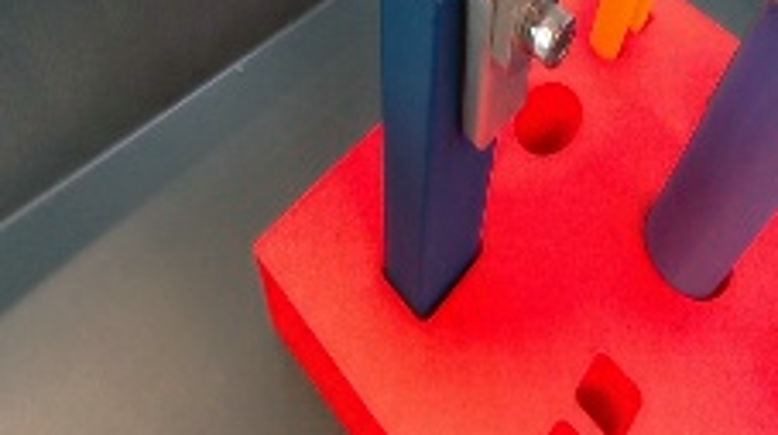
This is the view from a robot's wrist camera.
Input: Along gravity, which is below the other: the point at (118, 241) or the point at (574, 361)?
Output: It's the point at (118, 241).
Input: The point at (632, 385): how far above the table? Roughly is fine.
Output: Its height is 47 mm.
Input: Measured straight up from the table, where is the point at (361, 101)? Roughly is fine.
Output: Its height is 0 mm.
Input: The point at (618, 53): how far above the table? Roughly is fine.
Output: Its height is 49 mm.
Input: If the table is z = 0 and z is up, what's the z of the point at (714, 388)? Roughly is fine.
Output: It's 49 mm up.
